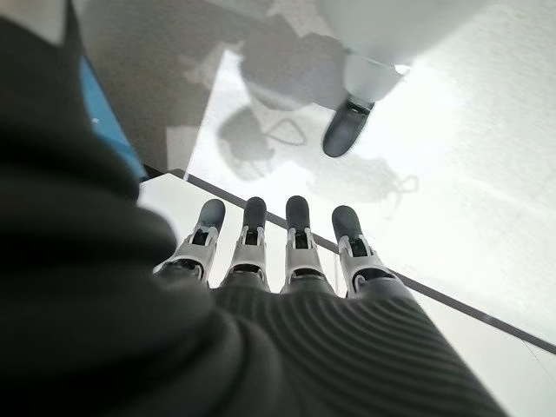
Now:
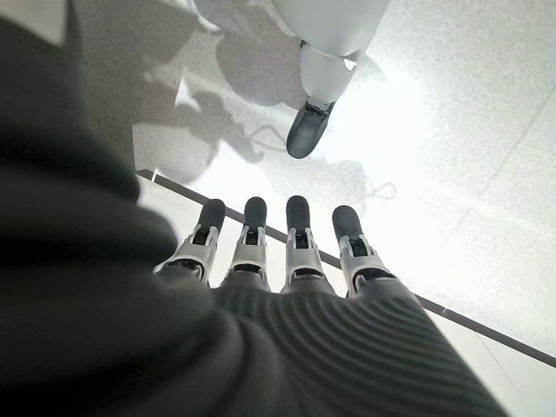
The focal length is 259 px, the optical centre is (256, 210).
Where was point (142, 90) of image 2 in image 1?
[177, 90]
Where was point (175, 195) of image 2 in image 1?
[207, 194]
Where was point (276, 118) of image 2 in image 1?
[313, 116]
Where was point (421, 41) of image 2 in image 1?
[475, 33]
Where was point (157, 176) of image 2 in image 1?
[189, 176]
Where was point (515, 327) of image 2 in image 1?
out of view
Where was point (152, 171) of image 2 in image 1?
[184, 171]
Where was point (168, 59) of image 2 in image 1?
[204, 58]
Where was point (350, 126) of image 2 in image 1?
[393, 124]
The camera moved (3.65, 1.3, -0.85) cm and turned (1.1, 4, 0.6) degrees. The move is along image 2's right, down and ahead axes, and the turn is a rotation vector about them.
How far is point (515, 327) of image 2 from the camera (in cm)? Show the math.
Same point in image 1: out of view, so can't triangulate
Estimated depth: about 59.4 cm
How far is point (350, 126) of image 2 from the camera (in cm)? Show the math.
Same point in image 1: (393, 124)
Lens distortion: small
Without the rotation = (393, 124) rotated by (-1.1, -4, -0.6) degrees = (369, 131)
Shift in x = 369 - 350 = 19 px
Pixels from centre = 369 - 256 = 113 px
Depth = (focal length * move right - pixels from centre * move ahead) / shift = (259 * 3.65 - 113 * (-0.85)) / 19 = (945.35 - (-96.05)) / 19 = 1041.4 / 19 = 54.8 cm
